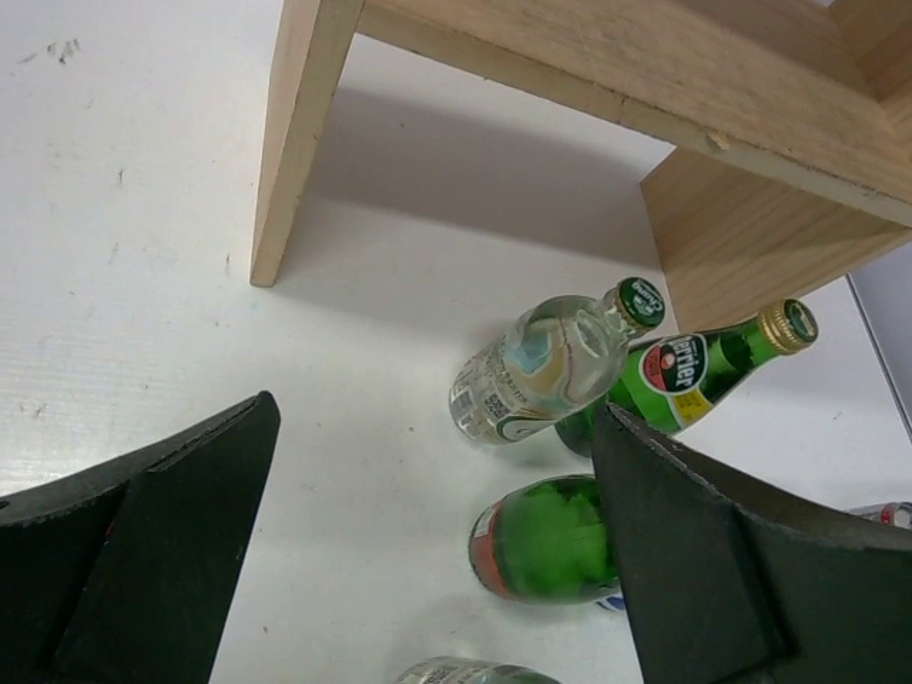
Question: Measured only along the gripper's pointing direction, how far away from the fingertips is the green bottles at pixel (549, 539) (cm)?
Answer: 2 cm.

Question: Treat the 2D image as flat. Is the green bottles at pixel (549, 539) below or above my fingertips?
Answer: Below.

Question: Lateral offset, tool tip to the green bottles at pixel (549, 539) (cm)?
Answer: Right 5 cm.

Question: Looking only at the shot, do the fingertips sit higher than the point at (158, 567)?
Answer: Yes.

